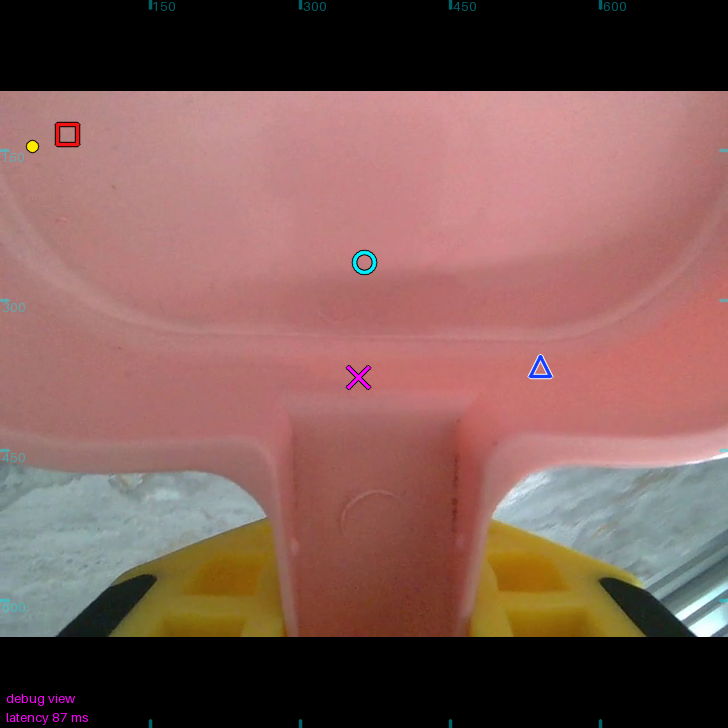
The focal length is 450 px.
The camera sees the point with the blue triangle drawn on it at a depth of seven centimetres.
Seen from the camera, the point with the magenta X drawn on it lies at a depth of six centimetres.
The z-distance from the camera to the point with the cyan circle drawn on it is eight centimetres.
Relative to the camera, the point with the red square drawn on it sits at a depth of seven centimetres.
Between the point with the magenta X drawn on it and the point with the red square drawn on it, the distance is six centimetres.
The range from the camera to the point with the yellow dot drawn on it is seven centimetres.
